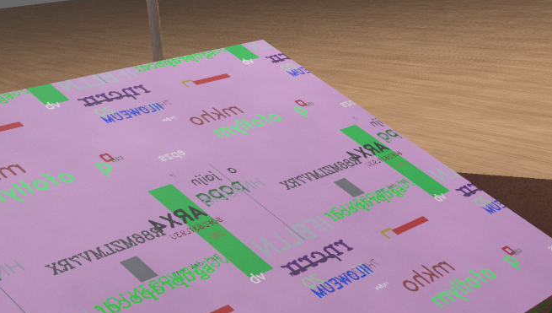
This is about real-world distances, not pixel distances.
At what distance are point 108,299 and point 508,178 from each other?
0.697ft

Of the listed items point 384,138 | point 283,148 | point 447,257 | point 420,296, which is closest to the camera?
point 420,296

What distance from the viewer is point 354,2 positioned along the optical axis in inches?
109.08

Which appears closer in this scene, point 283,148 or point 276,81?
point 283,148

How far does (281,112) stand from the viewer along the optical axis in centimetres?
46.6

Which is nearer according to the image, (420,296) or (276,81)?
(420,296)

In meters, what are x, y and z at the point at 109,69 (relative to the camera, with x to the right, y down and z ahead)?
(-0.270, -0.141, 1.793)

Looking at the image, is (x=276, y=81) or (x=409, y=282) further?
(x=276, y=81)

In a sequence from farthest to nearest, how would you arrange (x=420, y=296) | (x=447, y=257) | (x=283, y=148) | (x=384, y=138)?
(x=384, y=138), (x=283, y=148), (x=447, y=257), (x=420, y=296)

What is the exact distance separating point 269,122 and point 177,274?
0.12m

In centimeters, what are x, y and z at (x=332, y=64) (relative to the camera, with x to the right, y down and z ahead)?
(7.9, -12.9, 156.0)

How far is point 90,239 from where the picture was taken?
1.163 ft

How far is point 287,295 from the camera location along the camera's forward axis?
0.36 meters

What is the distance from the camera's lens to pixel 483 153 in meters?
0.88

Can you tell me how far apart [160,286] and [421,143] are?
0.63 meters

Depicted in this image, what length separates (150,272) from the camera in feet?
1.15

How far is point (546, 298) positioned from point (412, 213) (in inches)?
2.31

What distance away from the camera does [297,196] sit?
0.41 meters

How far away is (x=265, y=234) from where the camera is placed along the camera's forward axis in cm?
38.7

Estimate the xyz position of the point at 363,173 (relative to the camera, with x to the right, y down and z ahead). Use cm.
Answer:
(3.5, 0.7, 44.3)

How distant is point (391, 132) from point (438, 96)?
718 mm

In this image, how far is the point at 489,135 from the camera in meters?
0.95

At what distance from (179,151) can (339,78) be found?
1000 millimetres
